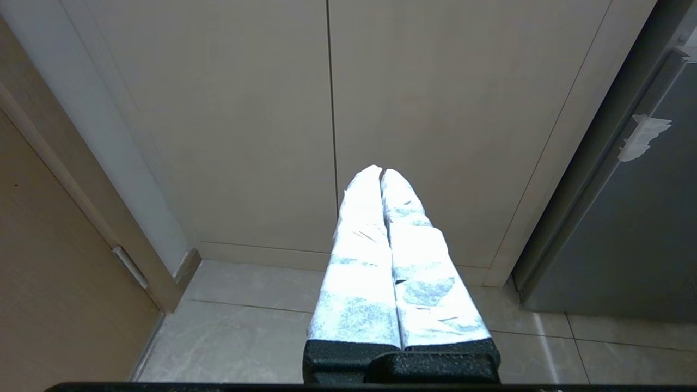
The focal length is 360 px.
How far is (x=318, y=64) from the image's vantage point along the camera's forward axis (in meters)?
0.705

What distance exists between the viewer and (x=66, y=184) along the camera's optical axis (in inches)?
28.68

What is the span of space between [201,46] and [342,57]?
29.0 centimetres

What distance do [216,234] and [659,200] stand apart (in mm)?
1162

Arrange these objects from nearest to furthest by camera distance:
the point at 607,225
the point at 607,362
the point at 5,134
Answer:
the point at 5,134 < the point at 607,225 < the point at 607,362

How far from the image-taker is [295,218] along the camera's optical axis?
1.047m

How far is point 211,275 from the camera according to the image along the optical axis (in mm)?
1238

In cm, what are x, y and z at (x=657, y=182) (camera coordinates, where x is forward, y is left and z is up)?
(67.9, -59.9, 3.7)

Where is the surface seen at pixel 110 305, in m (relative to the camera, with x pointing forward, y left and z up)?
(0.889, 0.607, -0.263)

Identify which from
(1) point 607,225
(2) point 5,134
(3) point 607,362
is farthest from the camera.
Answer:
(3) point 607,362

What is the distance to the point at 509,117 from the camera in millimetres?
730

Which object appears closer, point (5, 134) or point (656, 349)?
point (5, 134)

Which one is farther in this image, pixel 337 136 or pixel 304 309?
pixel 304 309

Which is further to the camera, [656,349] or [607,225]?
[656,349]

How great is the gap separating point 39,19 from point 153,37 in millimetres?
183

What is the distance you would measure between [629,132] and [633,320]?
0.717 m

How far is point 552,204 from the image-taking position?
0.876 metres

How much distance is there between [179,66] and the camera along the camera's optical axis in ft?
2.454

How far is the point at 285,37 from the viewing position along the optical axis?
67.6 centimetres

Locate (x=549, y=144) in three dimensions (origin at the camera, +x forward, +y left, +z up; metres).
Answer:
(0.759, -0.433, 0.123)

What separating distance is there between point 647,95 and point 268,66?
0.695m

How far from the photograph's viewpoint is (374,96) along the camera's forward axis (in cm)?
73.6

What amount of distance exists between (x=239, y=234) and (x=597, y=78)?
39.78 inches
